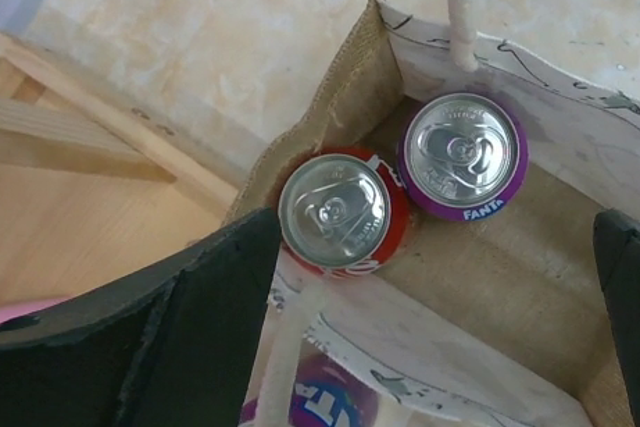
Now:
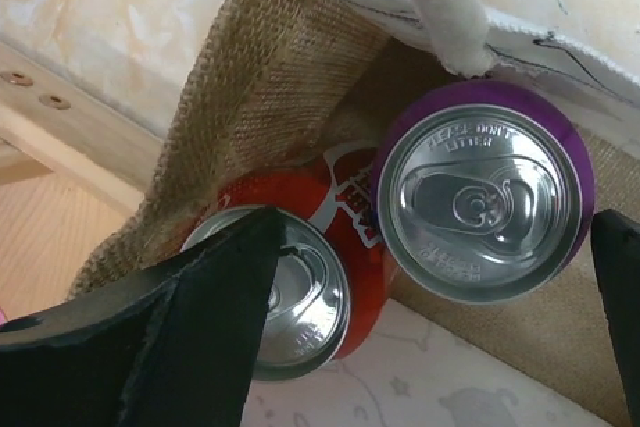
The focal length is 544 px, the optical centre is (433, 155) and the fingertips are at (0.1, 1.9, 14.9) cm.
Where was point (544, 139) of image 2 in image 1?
[503, 118]
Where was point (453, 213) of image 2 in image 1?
[447, 151]
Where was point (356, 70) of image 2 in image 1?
[385, 107]
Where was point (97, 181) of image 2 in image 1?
[199, 177]
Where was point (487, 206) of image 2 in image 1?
[467, 150]
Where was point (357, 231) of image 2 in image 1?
[391, 176]
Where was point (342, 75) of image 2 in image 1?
[378, 107]
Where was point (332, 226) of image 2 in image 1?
[378, 169]
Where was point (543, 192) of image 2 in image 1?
[498, 148]
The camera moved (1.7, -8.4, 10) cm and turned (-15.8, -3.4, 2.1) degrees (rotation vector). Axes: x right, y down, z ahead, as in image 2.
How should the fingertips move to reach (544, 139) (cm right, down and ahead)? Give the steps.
In image 1: (503, 118)
Lens distortion: small
Corrected for the turn = (503, 118) rotated by (15.8, 3.4, -2.1) degrees = (537, -44)
Parallax in y = -44 - 139 = -183 px
Pixels from centre = -44 - 155 = -199 px
Depth = (focal length · move down - pixels from centre · move ahead) / parallax = (544 · (-8.4) - (-199) · 10) / (-183) = (-4569.6 - (-1990)) / (-183) = -2579.6 / (-183) = 14.1 cm
Right of the camera = (x - centre x) · depth / focal length = (544 - 433) · 14.1 / 544 = 2.9 cm
Down from the camera = (y - centre y) · depth / focal length = (139 - 155) · 14.1 / 544 = -0.4 cm
Offset = (right, down, depth) - fingertips = (2.9, -0.4, 14.1) - (0.1, 1.9, 14.9) = (2.8, -2.3, -0.8) cm
If I closed now, would that point be between the fingertips? no
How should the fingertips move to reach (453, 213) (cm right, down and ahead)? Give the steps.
In image 1: (447, 151)
Lens distortion: small
Corrected for the turn = (447, 151) rotated by (15.8, 3.4, -2.1) degrees = (478, -5)
Parallax in y = -5 - 213 = -218 px
Pixels from centre = -5 - 155 = -160 px
Depth = (focal length · move down - pixels from centre · move ahead) / parallax = (544 · (-8.4) - (-160) · 10) / (-218) = (-4569.6 - (-1600)) / (-218) = -2969.6 / (-218) = 13.6 cm
Right of the camera = (x - centre x) · depth / focal length = (453 - 433) · 13.6 / 544 = 0.5 cm
Down from the camera = (y - centre y) · depth / focal length = (213 - 155) · 13.6 / 544 = 1.4 cm
Offset = (right, down, depth) - fingertips = (0.5, 1.4, 13.6) - (0.1, 1.9, 14.9) = (0.4, -0.5, -1.3) cm
If I closed now, would that point be between the fingertips? maybe
